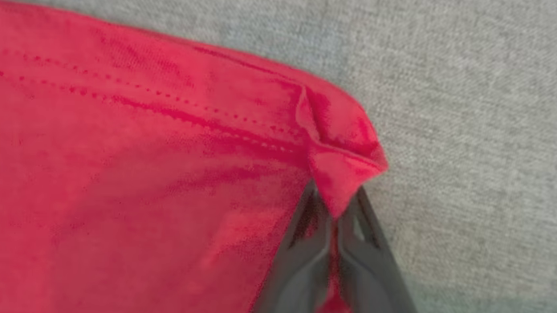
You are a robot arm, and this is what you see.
Quick check: how far is point column 411, row 96 from point column 546, row 159?
1. 0.044 m 2. 0.020 m

1. 0.044 m

How far is point column 490, row 293 from where the picture was taken?
1. 0.179 m 2. 0.103 m 3. 0.310 m 4. 0.060 m

2. 0.103 m

Based on this photo, what's the distance between point column 393, row 132 and point column 490, row 293?
1. 0.213 m 2. 0.026 m 3. 0.105 m 4. 0.052 m

4. 0.052 m

What's the camera depth reading for point column 432, row 123?
1. 0.049 m 2. 0.238 m 3. 0.108 m

3. 0.108 m

Estimate depth: point column 411, row 96.
1. 0.109 m 2. 0.058 m 3. 0.207 m

1. 0.109 m

How far is point column 546, row 159 from me, looking through this camera?
1. 0.106 m 2. 0.070 m 3. 0.163 m 4. 0.045 m

1. 0.106 m

Can you tell how far point column 393, row 132 is from the camera?
1. 0.227 m 2. 0.053 m 3. 0.026 m 4. 0.110 m

4. 0.110 m

How far does point column 492, row 113 sit from point column 432, row 123, in m?

0.018 m.

